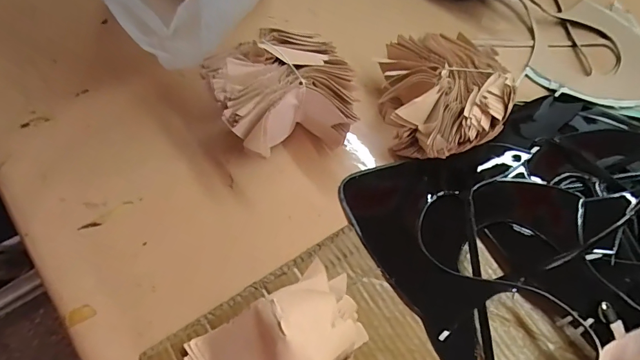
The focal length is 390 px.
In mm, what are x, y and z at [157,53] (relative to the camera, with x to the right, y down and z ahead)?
(-185, -144, 447)

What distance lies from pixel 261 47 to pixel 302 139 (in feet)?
0.379

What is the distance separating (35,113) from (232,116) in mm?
253

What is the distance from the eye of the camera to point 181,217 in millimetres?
438

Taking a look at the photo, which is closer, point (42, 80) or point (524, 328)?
point (524, 328)

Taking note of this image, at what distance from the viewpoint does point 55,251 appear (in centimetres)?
40.5

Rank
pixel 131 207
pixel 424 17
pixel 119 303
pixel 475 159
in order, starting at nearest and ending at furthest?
pixel 119 303
pixel 131 207
pixel 475 159
pixel 424 17

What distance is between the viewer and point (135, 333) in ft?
1.255

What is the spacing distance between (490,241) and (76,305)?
426 mm

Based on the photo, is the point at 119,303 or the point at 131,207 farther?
the point at 131,207

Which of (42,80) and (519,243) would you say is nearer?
(519,243)

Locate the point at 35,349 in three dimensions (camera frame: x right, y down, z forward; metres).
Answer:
(-0.768, 0.458, 1.067)

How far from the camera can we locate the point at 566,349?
15.66 inches

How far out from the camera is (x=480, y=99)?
41.6cm

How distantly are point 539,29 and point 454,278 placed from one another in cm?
40.2

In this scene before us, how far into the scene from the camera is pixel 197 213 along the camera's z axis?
44.0 cm

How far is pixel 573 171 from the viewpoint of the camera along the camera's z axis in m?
0.426

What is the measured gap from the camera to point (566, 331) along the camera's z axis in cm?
39.9

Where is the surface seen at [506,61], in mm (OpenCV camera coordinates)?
(263, -167, 556)

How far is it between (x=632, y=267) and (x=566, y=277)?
55 millimetres

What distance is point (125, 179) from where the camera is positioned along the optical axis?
1.477 ft

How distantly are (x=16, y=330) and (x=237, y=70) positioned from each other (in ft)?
3.643

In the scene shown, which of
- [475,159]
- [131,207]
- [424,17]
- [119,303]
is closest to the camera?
[119,303]
